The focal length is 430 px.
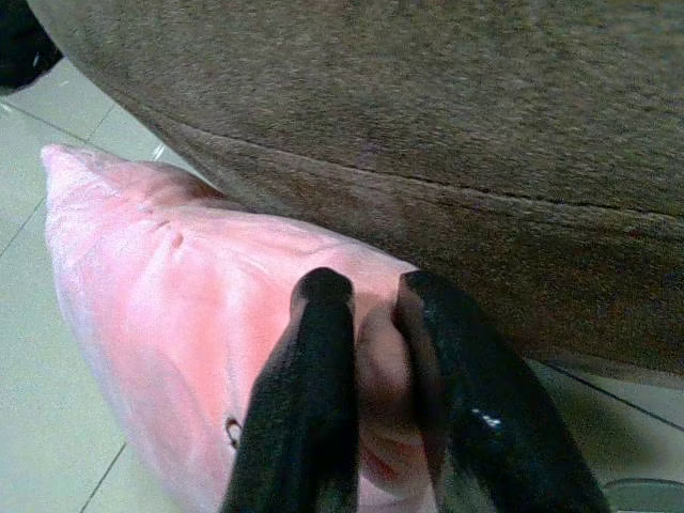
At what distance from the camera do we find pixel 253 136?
15.1 centimetres

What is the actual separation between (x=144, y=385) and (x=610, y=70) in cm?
17.6

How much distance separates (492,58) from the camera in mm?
87

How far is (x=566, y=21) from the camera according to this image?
75 mm

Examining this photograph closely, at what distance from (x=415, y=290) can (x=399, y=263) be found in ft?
0.188

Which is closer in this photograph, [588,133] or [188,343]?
[588,133]

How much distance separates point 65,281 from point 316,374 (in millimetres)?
220

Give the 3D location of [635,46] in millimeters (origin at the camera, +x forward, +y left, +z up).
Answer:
(73, -50, 35)

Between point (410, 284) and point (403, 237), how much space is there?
62mm

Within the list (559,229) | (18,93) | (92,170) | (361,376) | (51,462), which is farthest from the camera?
(18,93)

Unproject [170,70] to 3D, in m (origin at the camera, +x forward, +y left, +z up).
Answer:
(0.155, 0.062, 0.067)

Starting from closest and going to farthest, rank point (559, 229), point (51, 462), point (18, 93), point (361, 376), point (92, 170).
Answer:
point (361, 376), point (559, 229), point (92, 170), point (51, 462), point (18, 93)

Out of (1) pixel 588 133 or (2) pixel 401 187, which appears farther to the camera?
(2) pixel 401 187

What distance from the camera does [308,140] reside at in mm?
137

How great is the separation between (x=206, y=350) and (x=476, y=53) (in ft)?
0.379

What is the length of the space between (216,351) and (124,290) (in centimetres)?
7.4

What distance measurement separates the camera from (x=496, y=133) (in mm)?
97

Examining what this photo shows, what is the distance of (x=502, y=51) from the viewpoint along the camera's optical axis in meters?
0.085

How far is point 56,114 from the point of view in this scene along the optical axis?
37.24 inches

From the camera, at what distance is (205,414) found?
13.5 centimetres

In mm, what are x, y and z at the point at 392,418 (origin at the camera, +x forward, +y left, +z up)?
(78, -9, -30)

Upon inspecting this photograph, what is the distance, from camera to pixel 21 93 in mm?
1074

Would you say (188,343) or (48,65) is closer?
(188,343)
